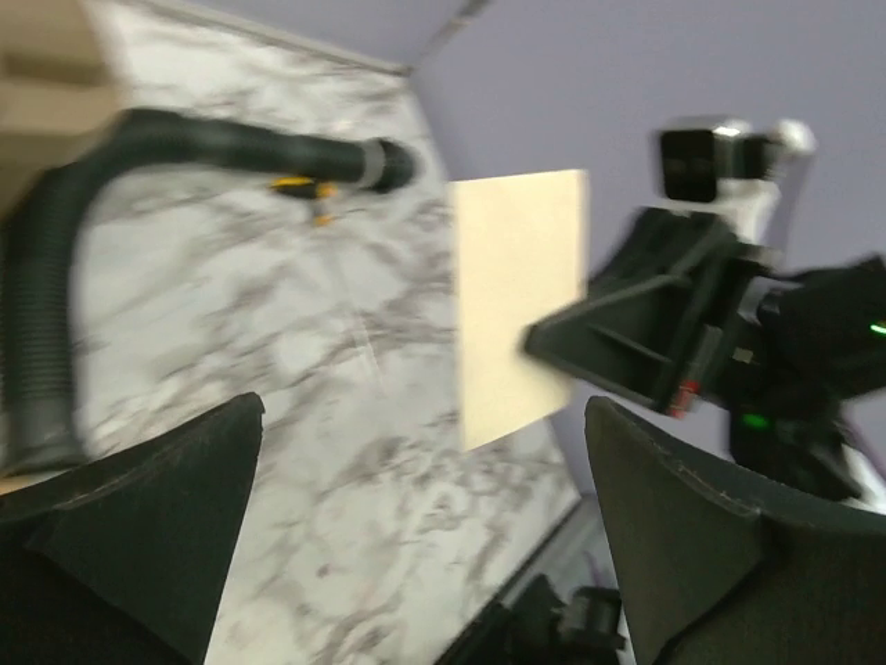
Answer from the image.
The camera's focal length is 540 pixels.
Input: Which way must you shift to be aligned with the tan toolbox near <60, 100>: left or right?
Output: left
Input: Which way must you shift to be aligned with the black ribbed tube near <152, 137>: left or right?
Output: left
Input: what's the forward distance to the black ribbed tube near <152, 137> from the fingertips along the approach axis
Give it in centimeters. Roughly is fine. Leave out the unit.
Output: 33
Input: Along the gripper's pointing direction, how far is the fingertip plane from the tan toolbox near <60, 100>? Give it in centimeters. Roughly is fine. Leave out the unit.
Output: 16
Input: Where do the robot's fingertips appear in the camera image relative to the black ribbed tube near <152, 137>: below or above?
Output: below
